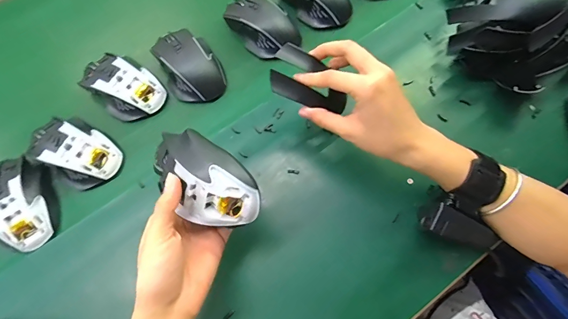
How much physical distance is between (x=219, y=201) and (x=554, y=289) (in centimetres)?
51.5

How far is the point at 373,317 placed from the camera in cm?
34.5

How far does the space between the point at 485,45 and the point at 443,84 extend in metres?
0.062

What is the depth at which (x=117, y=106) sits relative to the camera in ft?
1.398

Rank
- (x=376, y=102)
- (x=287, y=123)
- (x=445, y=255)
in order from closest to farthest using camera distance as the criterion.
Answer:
(x=376, y=102), (x=445, y=255), (x=287, y=123)

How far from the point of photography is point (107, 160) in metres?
0.404

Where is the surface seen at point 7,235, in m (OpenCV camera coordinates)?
(-0.300, 0.083, 0.363)

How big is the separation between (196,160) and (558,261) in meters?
0.370

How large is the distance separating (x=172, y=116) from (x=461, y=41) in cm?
37.7

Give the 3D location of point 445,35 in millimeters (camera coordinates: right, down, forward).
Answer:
(226, -174, 468)

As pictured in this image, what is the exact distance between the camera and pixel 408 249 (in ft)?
1.213

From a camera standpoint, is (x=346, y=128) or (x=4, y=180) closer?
(x=346, y=128)

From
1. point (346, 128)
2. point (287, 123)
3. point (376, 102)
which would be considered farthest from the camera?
point (287, 123)

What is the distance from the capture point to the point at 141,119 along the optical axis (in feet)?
1.448

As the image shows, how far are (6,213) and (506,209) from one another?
0.524 metres

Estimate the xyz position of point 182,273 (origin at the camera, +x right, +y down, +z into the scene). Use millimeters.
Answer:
(-82, 92, 272)

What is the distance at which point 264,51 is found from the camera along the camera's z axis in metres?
0.461

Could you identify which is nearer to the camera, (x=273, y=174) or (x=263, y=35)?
(x=273, y=174)

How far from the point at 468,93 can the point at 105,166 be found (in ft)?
1.516

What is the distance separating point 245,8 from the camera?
454 millimetres

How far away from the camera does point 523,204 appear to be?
1.079 ft

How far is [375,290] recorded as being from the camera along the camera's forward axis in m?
0.356
